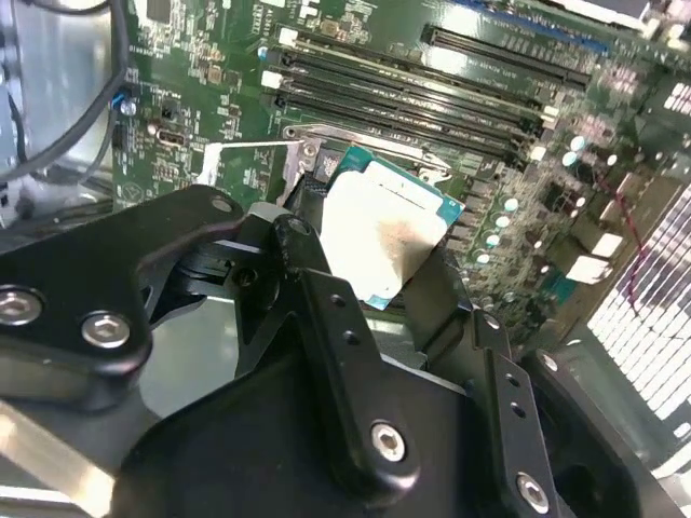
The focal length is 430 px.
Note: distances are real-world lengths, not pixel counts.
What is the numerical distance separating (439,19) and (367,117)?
6.0 centimetres

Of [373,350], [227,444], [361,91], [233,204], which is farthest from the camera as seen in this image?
[361,91]

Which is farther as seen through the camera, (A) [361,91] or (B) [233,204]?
(A) [361,91]

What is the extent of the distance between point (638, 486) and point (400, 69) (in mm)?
204

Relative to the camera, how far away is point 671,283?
0.226 metres

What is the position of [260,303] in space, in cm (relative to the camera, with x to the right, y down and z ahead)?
(-2.1, 1.2, 10.9)

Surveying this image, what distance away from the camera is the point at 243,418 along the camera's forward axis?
66 millimetres

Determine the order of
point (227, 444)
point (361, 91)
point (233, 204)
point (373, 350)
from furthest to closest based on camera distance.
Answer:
point (361, 91) > point (233, 204) > point (373, 350) > point (227, 444)

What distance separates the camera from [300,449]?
2.57 inches

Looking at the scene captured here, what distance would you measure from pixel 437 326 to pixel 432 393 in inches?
1.65

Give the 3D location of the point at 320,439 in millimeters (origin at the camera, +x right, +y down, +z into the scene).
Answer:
(-4, 29, 68)

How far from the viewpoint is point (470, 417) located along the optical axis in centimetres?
8.9

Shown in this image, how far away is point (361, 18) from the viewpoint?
0.700 feet

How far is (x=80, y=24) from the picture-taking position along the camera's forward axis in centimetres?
22.0

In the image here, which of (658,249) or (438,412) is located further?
(658,249)

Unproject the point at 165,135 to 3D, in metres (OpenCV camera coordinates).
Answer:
(-0.095, -0.064, 0.227)

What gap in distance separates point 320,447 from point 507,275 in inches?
10.38

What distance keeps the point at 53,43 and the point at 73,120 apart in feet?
0.132

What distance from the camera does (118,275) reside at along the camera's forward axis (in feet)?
0.240

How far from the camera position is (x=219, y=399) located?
0.221 feet

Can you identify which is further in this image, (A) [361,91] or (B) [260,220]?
(A) [361,91]

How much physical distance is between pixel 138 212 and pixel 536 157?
0.701ft

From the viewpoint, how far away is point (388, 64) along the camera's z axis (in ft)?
0.736
